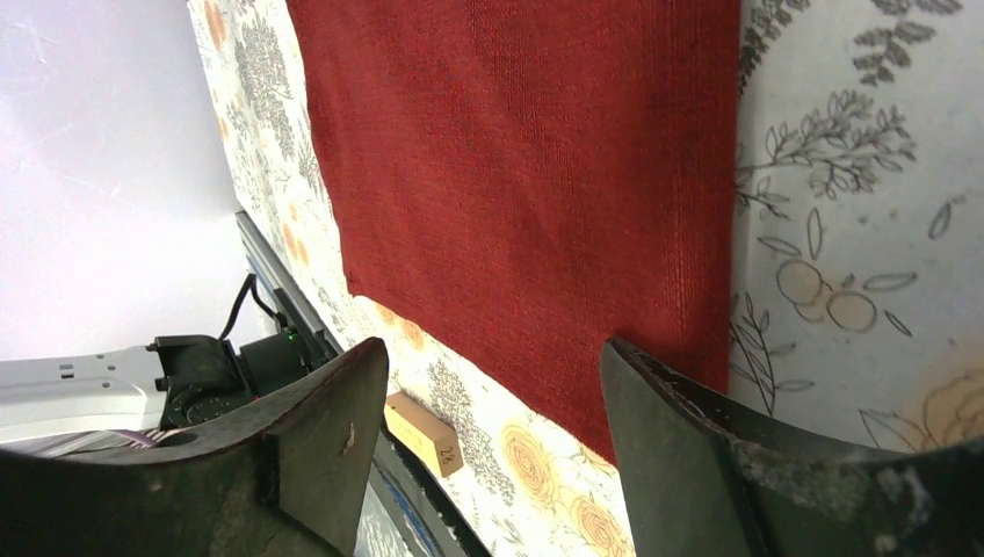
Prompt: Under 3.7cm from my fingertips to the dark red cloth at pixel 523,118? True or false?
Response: false

